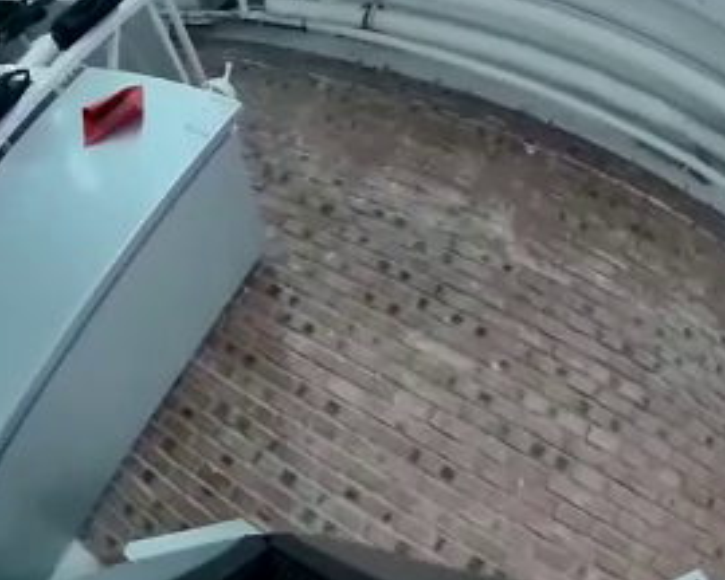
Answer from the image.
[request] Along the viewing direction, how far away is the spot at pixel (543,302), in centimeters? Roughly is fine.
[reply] 128 centimeters
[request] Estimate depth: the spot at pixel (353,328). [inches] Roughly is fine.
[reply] 48 inches
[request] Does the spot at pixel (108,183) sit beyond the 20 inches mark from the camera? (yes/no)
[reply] yes
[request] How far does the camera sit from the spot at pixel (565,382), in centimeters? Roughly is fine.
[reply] 117 centimeters
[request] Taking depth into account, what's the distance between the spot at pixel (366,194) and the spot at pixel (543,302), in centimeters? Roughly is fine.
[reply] 68 centimeters
